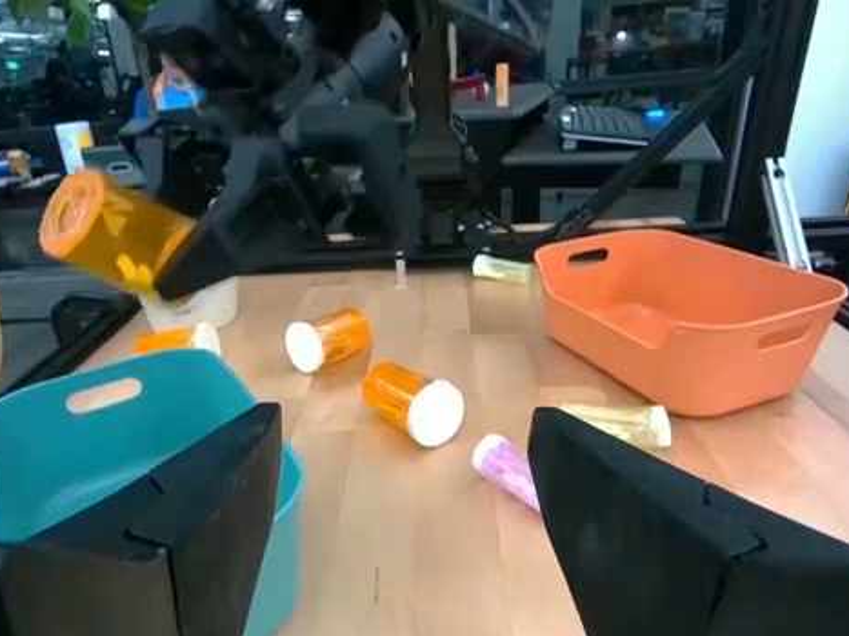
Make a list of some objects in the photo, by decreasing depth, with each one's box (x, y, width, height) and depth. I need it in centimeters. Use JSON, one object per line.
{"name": "black keyboard", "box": [558, 105, 102, 40], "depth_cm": 115.7}
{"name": "orange plastic bin", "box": [534, 229, 313, 187], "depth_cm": 38.4}
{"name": "purple tube", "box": [471, 434, 69, 78], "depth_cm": 37.7}

